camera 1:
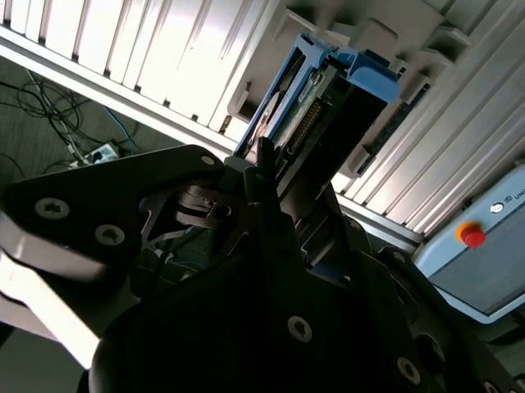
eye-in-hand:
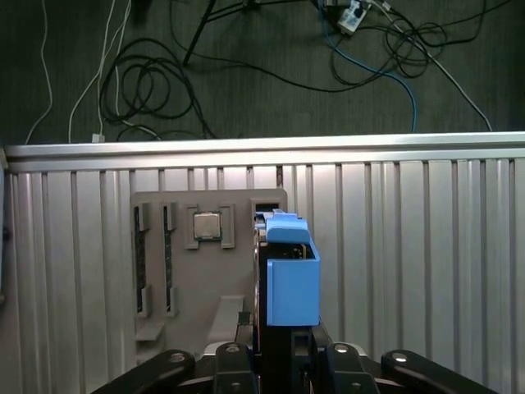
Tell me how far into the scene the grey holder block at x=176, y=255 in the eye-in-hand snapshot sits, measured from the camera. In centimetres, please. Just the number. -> 43.2
